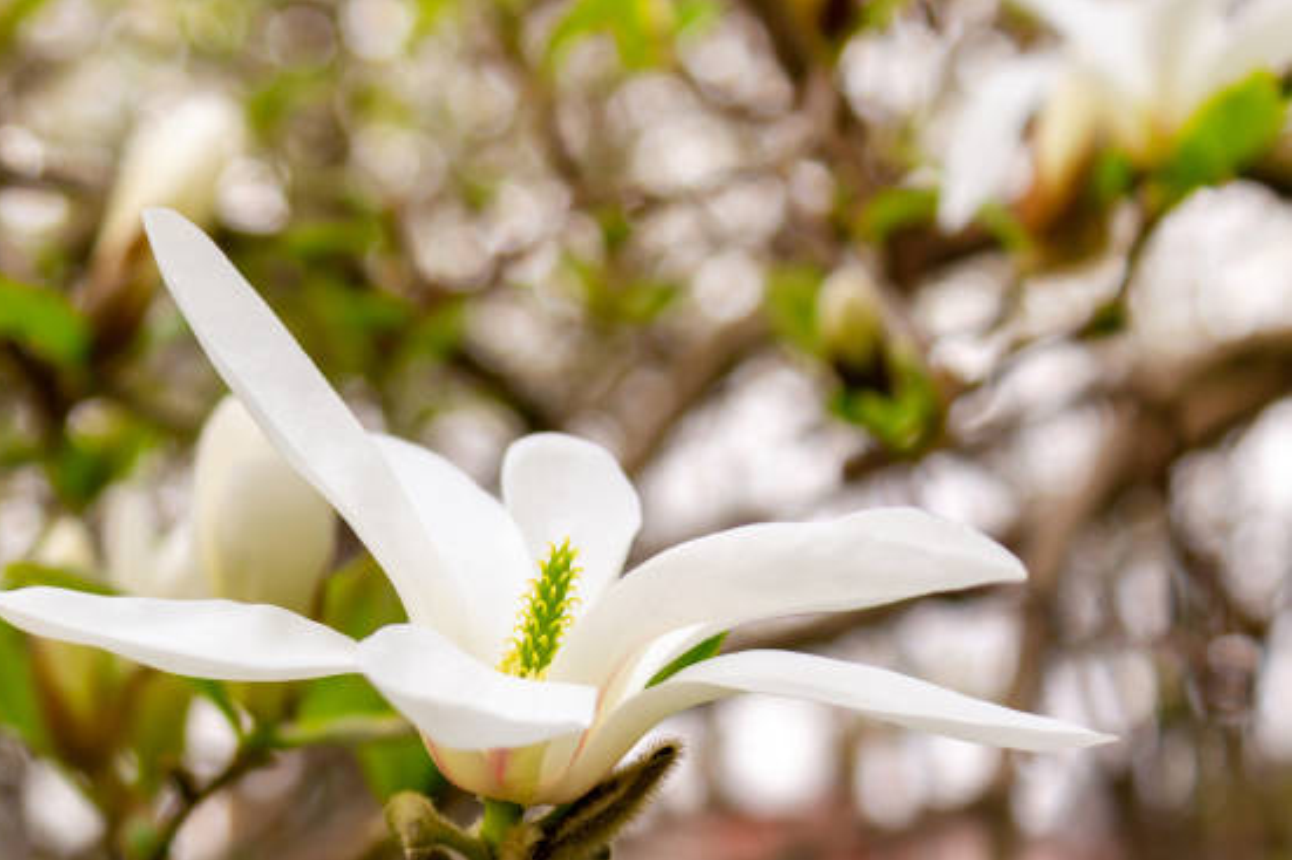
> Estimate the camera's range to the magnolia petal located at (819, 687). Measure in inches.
roughly 9.8 inches
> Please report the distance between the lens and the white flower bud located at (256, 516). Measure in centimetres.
roughly 32.6 centimetres
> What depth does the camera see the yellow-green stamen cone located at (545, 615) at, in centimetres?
roughly 26.8 centimetres
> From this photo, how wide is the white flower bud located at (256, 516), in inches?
roughly 0.7 inches
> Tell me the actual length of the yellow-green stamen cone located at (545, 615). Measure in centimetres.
roughly 1.5 centimetres
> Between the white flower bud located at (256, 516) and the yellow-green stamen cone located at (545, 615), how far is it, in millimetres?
roughly 70 millimetres
